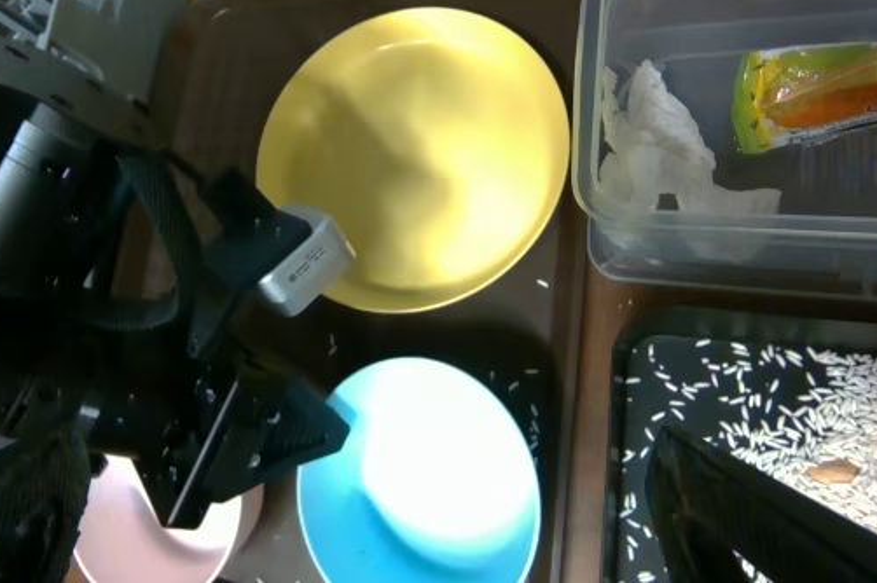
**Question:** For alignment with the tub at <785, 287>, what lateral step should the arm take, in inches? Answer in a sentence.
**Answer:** Lining my fingers up with the tub at <785, 287> takes a sideways move of 7.7 in right.

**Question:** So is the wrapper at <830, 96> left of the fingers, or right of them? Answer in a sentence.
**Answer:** In the photo, the wrapper at <830, 96> is found to the right of the gripper.

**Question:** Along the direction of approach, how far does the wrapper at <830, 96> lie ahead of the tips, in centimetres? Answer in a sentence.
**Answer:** Counting only the direction the gripper points, the wrapper at <830, 96> is ahead of the jaw tips by 19.6 cm.

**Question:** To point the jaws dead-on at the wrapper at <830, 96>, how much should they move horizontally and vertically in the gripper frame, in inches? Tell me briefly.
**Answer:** Move the gripper 8.4 in right and 1.4 in up.

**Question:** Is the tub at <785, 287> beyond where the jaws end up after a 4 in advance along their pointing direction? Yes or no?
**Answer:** yes

